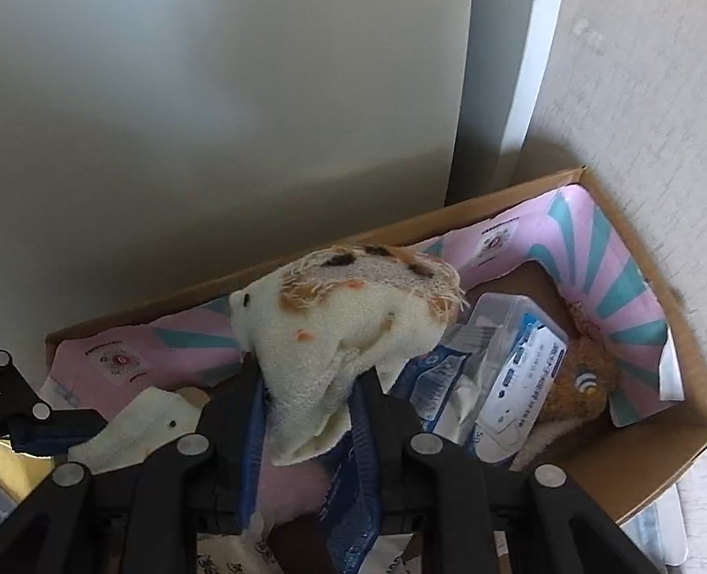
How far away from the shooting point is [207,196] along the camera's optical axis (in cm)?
18.4

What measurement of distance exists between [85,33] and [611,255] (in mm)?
264

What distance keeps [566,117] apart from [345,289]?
16.8cm

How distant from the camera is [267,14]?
0.396ft

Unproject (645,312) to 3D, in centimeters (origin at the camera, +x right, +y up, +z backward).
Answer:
(16.7, -1.8, -19.1)

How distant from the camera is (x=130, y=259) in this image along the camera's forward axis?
195mm

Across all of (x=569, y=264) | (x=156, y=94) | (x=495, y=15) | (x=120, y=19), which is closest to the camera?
(x=120, y=19)

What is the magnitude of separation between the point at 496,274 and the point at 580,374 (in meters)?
0.085

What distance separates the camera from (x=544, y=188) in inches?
8.00

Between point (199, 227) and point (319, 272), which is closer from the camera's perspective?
point (319, 272)

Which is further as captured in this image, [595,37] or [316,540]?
[316,540]

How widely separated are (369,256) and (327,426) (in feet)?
0.176

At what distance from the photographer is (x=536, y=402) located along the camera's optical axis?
0.195 metres

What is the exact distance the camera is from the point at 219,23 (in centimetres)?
11.6

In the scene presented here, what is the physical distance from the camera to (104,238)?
0.176 meters

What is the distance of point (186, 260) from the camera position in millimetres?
213

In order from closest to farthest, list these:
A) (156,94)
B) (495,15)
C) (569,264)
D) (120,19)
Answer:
(120,19) → (156,94) → (495,15) → (569,264)

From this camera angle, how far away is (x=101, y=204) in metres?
0.159

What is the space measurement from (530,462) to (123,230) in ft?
0.832

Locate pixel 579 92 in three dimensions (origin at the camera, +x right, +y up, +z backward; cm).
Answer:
(12.1, 9.6, -17.2)

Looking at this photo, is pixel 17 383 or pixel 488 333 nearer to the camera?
pixel 17 383

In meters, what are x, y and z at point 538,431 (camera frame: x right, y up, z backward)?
(0.111, -0.086, -0.216)

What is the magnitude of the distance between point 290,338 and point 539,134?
19.6 cm
